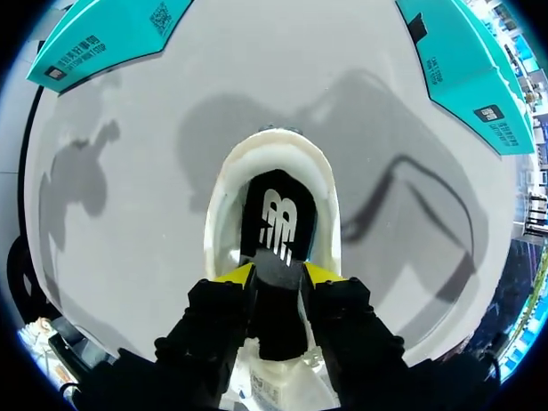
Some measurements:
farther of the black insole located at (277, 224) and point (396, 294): point (396, 294)
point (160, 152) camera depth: 0.177 m
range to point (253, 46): 0.167 m
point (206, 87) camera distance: 0.171 m
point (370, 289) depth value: 0.199 m
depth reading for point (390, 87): 0.175 m
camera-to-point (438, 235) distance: 0.197 m
